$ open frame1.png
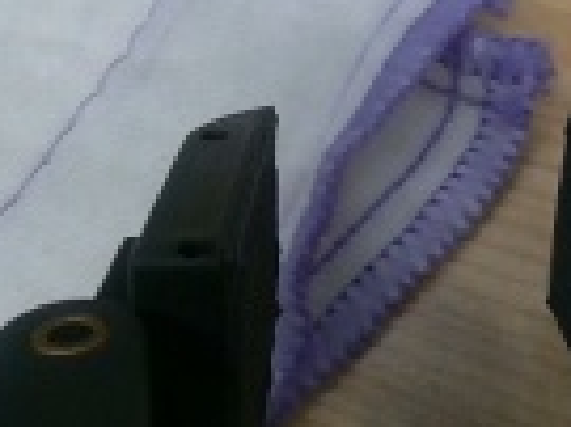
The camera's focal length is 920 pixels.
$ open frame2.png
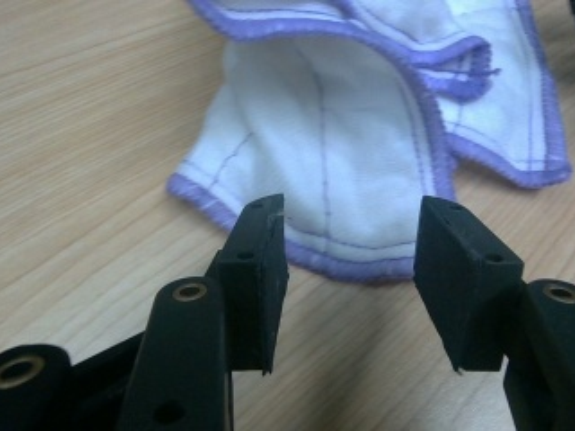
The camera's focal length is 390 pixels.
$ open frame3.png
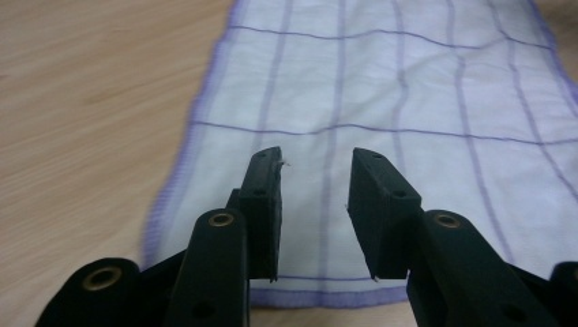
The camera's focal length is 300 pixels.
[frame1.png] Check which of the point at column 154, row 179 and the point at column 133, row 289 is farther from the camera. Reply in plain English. That would be the point at column 154, row 179.
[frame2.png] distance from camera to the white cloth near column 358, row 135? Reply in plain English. 13.5cm.
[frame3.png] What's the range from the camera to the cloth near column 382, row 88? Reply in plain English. The depth is 20.0cm.
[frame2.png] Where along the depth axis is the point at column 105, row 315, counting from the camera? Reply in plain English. Approximately 12.1cm.
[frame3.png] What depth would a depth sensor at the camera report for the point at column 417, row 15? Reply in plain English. It's roughly 25.2cm from the lens.
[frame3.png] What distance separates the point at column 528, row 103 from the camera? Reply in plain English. The depth is 20.0cm.
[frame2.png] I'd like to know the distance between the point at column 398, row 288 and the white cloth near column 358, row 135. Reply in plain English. Around 5.4cm.
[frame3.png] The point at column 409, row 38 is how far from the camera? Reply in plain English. It's about 23.2cm away.
